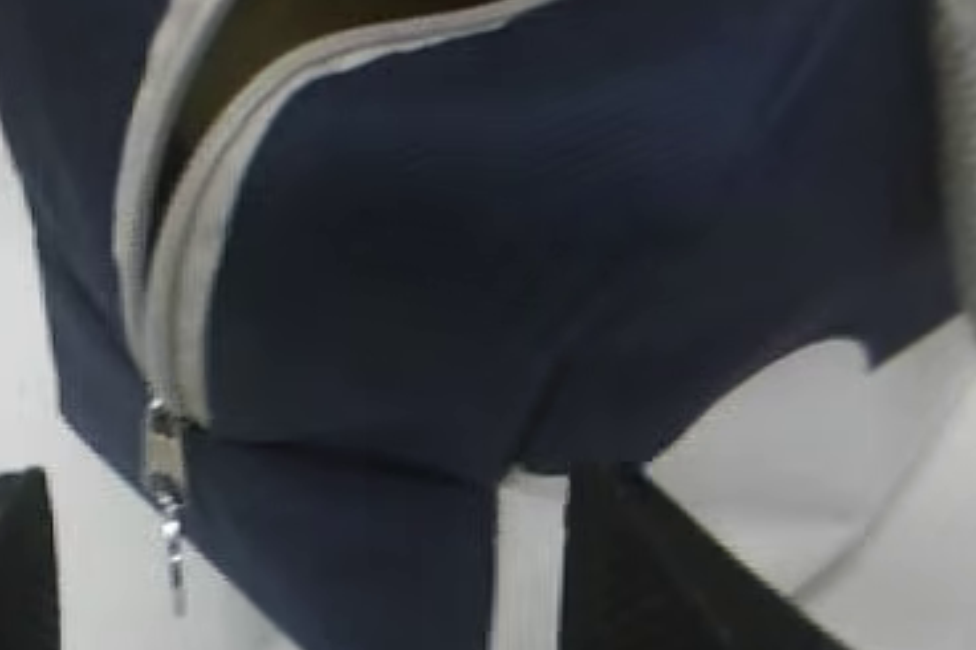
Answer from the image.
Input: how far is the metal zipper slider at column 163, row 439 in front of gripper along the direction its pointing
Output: 10.1 centimeters
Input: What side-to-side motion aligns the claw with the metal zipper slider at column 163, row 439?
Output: Left by 2.4 centimeters
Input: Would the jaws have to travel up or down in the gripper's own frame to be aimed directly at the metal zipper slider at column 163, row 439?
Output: Down
